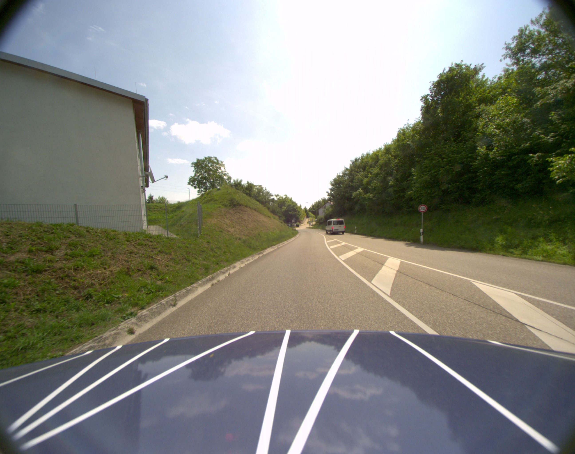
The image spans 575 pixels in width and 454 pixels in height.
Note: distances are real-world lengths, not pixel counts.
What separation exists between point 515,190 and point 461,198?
3.90m

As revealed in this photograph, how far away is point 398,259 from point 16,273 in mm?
11536

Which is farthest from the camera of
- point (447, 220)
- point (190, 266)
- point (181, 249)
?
point (447, 220)

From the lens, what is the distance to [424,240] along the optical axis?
15.1 metres

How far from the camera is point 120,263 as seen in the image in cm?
505

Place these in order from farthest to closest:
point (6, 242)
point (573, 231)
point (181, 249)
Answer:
1. point (573, 231)
2. point (181, 249)
3. point (6, 242)

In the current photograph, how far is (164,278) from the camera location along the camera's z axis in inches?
207

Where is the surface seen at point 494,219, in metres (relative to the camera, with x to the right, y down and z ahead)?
(11.32, -0.52, 11.08)

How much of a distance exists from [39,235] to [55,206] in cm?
405

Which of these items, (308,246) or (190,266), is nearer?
(190,266)

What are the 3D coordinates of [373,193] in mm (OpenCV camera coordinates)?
(11359, -4834, 27154)

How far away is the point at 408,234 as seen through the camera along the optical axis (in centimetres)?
1804

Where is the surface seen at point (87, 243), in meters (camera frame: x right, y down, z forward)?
(-5.00, 0.36, 5.02)

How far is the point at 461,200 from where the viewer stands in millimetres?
15276

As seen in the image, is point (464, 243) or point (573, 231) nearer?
point (573, 231)

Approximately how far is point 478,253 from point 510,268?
3.85m

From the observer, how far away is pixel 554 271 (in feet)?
21.9

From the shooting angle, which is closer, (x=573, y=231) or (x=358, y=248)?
(x=573, y=231)

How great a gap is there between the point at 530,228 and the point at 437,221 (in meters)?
6.46

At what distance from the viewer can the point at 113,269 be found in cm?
468

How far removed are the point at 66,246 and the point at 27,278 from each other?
1.49 metres

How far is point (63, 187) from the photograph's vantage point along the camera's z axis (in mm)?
7343

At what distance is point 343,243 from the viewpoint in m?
17.8
